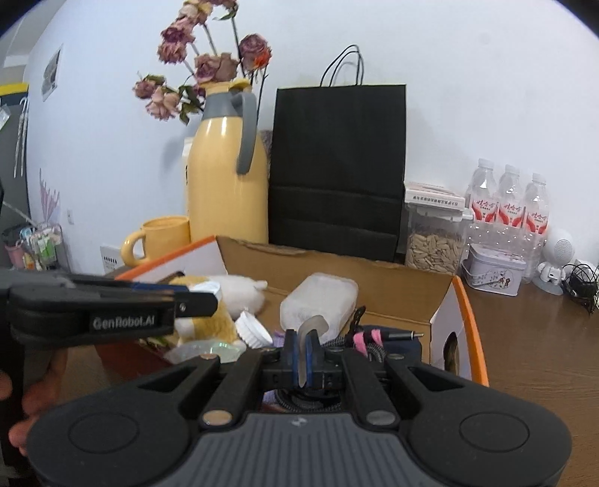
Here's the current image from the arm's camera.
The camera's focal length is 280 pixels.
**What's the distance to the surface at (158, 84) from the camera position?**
19.0 in

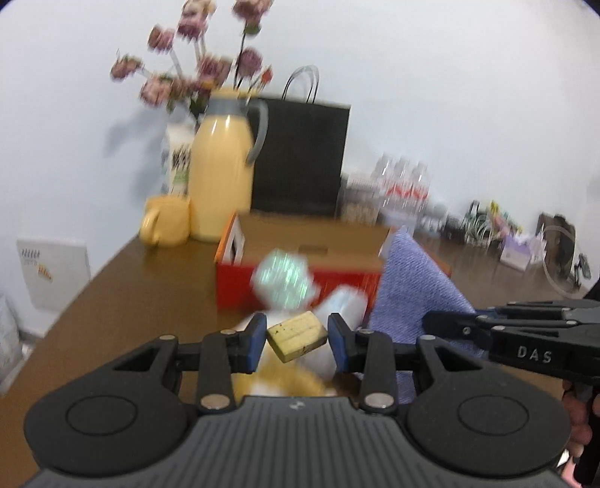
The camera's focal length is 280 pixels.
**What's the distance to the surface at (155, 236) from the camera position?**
19.2 in

